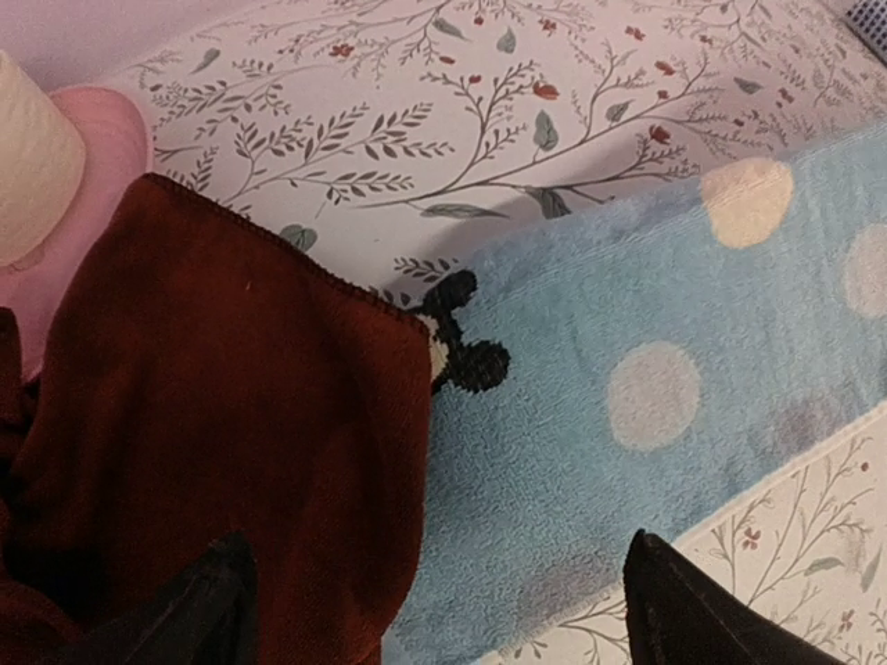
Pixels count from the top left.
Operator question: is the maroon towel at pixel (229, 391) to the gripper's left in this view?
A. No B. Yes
B.

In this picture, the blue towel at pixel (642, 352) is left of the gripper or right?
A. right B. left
A.

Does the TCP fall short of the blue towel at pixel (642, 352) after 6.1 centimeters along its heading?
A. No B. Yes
B.

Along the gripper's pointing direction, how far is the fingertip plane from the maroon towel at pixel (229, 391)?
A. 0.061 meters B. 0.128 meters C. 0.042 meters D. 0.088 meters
D.

